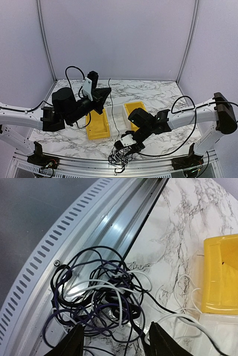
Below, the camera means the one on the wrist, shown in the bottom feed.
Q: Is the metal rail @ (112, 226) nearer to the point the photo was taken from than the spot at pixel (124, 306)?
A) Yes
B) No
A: B
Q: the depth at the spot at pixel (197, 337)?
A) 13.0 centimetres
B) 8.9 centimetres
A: A
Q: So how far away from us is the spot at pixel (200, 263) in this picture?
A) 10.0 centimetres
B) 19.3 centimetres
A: B
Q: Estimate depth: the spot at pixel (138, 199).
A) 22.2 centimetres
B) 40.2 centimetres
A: A
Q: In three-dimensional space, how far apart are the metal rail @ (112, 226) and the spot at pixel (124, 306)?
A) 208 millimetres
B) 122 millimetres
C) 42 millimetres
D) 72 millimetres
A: B
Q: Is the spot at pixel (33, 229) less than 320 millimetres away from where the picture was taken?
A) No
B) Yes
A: B
